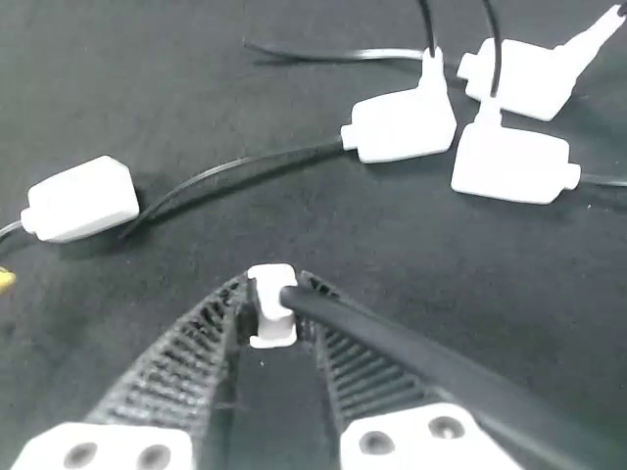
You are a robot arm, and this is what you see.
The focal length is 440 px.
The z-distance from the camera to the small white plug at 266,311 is 125 millimeters.
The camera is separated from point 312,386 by 195 millimeters.
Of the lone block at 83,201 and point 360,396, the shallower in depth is point 360,396.
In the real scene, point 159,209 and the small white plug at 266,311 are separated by 136 millimeters, point to point.
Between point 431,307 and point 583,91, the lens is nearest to point 431,307.
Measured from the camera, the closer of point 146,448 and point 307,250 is point 146,448.
